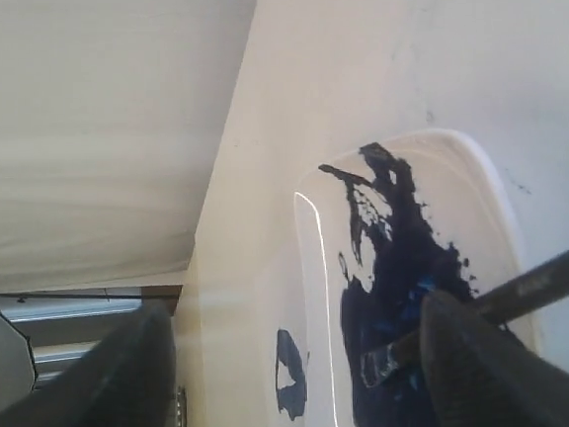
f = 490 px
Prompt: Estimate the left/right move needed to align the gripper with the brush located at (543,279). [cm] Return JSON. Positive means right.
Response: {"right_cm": 7.0}

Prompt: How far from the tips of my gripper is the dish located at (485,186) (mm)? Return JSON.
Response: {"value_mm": 117}

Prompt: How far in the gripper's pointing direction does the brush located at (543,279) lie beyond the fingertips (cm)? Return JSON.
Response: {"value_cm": 1.9}

